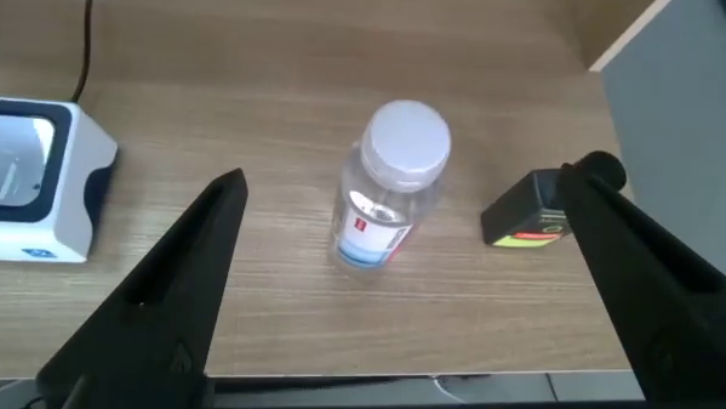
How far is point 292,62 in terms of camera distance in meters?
0.433

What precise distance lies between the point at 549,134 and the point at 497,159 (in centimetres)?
7.6

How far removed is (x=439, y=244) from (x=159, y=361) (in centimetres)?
32.8

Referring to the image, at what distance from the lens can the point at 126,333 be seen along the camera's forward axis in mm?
70

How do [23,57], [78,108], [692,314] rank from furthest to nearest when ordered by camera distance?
[23,57], [78,108], [692,314]

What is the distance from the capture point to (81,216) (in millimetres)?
319

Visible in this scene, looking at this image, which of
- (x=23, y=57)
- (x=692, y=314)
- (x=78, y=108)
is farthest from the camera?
(x=23, y=57)

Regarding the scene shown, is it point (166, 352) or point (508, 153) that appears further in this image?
point (508, 153)

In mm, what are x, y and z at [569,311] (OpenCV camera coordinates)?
(196, 101, 372)

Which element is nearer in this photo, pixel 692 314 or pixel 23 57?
pixel 692 314

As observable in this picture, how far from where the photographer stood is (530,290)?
37.4cm

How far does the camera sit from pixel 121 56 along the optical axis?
40.6cm

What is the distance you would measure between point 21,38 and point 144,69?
124 mm

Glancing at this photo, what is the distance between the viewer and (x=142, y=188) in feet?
1.182

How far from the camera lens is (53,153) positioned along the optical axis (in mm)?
301

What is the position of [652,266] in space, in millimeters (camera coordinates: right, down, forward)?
(61, 13, 81)

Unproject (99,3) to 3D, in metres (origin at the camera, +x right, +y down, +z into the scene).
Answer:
(-0.284, -0.218, 0.424)

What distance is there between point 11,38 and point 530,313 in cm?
57.5

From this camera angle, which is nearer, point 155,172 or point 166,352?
point 166,352

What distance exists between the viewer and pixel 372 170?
0.192 meters

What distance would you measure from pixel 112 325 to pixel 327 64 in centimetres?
40.7

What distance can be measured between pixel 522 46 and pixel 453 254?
285mm

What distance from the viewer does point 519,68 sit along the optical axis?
46.8cm
